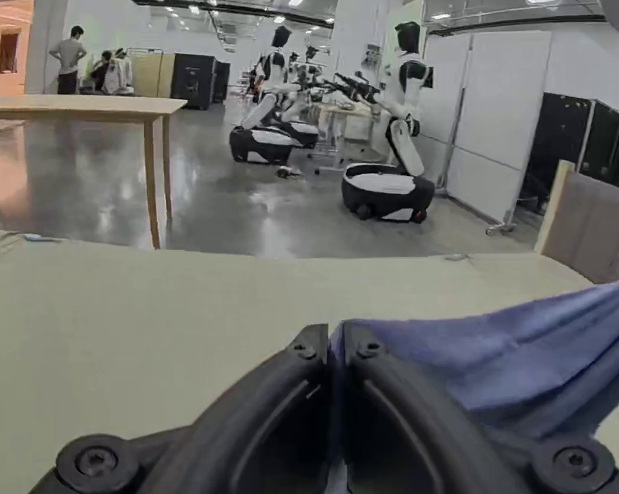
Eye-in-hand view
The depth at pixel x=378, y=226 is 2.4 m.
Between pixel x=127, y=203 and pixel x=332, y=200, the more distant from the lens is pixel x=332, y=200.
The picture puts pixel x=249, y=185 at a depth of 3.0 m.
Pixel x=140, y=165 appears at a camera distance of 3.2 m.
From where the picture was taken, pixel x=169, y=346 is about 0.6 m away.
The range from the camera to pixel x=535, y=161 is 3.6 m.
distance from pixel x=535, y=161 to pixel x=378, y=226 is roughly 2.9 m
